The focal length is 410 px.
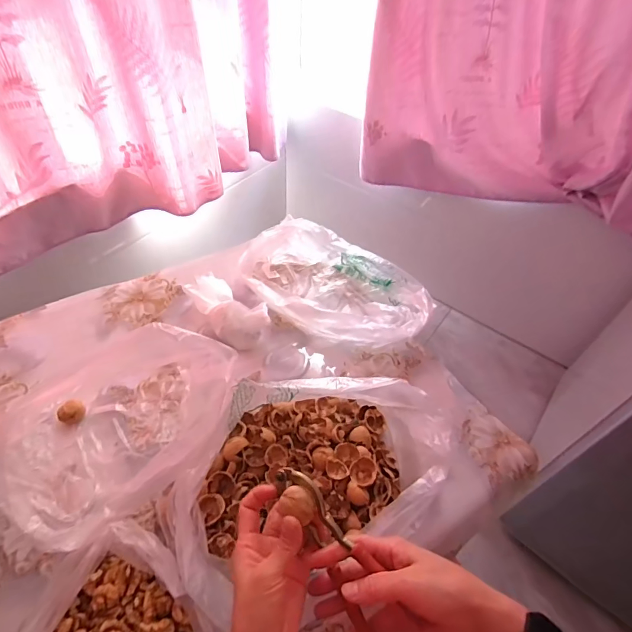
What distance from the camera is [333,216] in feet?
5.30

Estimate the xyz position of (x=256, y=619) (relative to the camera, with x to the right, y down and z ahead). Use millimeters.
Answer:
(-47, 242, 323)

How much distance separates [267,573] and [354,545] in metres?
0.08

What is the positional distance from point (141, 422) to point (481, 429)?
1.570 feet

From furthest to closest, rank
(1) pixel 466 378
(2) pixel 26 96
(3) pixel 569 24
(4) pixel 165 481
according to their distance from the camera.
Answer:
1. (1) pixel 466 378
2. (3) pixel 569 24
3. (2) pixel 26 96
4. (4) pixel 165 481

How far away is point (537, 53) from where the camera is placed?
92.4cm

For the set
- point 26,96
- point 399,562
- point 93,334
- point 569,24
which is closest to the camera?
point 399,562

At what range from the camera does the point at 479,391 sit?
1252 millimetres

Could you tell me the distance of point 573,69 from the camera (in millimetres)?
915

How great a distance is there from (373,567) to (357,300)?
1.443 feet

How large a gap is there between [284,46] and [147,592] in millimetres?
1519

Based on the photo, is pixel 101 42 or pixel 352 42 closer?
pixel 101 42

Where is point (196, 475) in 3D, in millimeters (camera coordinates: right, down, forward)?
(-127, 169, 429)

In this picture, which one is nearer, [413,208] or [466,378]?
[466,378]

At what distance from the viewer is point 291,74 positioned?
1410mm

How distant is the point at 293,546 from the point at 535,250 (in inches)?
45.15

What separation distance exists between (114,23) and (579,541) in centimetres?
163.6

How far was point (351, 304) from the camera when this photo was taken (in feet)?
2.36

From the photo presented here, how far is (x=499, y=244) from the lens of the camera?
128.1cm

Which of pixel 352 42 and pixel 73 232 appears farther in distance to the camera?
pixel 352 42

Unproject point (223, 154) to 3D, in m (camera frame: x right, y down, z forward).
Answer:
(-0.275, -0.481, 1.205)

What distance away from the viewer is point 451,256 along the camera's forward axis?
56.33 inches

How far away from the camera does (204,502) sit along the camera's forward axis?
471 millimetres
